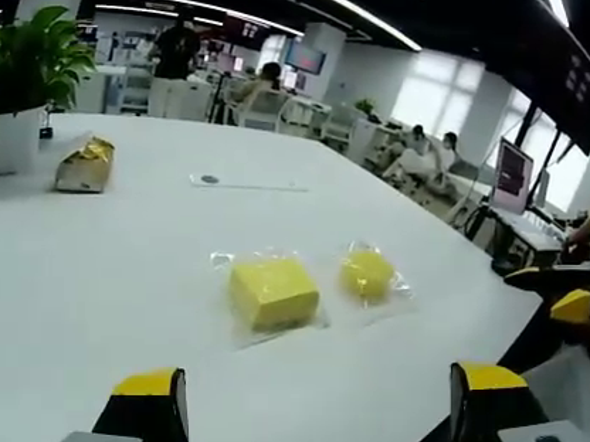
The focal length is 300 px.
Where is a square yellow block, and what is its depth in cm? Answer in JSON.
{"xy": [274, 293], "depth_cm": 31.7}
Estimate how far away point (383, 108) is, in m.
5.684
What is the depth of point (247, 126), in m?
2.832
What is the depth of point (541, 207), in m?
1.620
